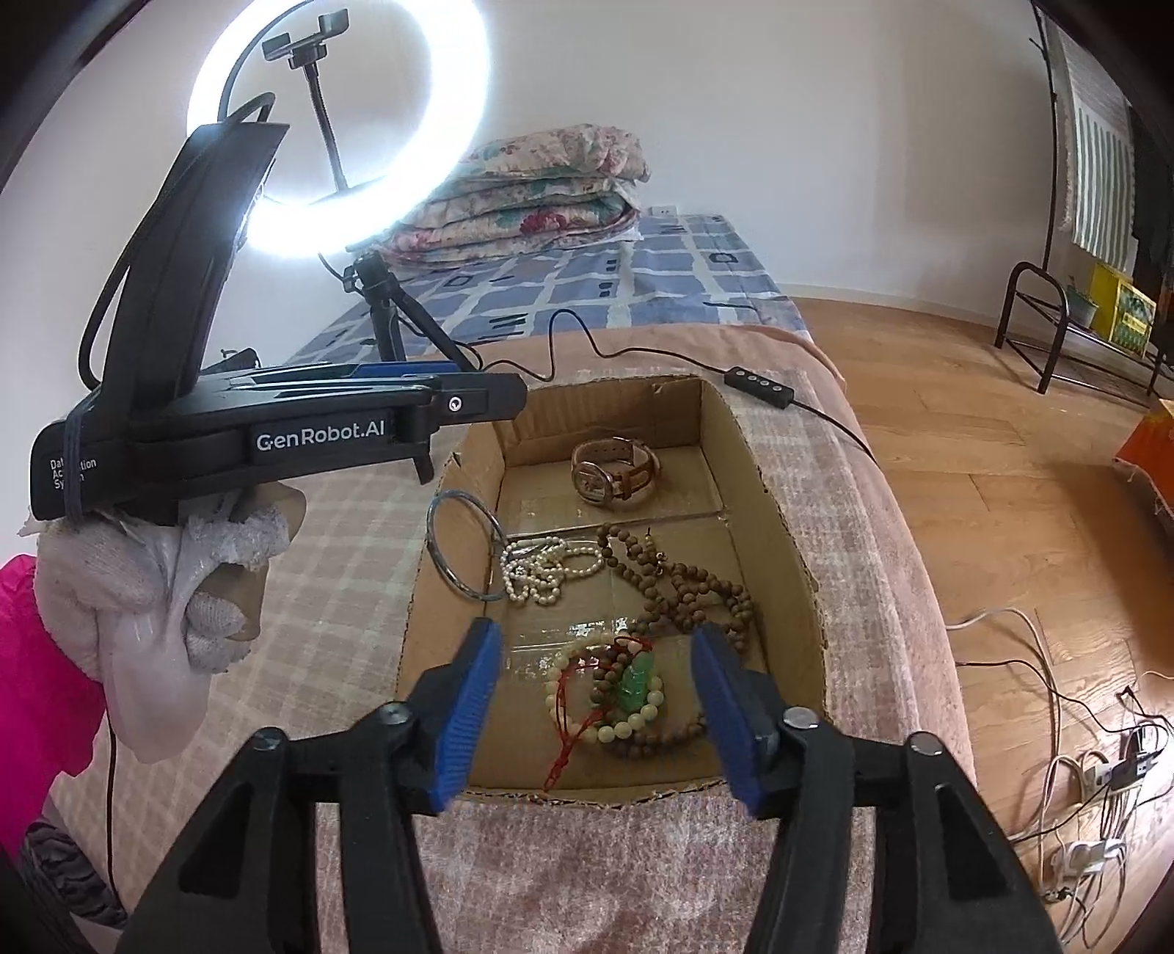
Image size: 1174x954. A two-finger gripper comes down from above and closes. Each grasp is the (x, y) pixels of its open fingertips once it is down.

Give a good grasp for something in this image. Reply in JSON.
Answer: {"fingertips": [[722, 374], [795, 407]]}

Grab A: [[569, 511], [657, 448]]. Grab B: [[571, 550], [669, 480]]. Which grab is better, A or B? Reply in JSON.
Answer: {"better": "A", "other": "slips"}

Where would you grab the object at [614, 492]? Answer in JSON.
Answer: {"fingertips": [[558, 480], [671, 466]]}

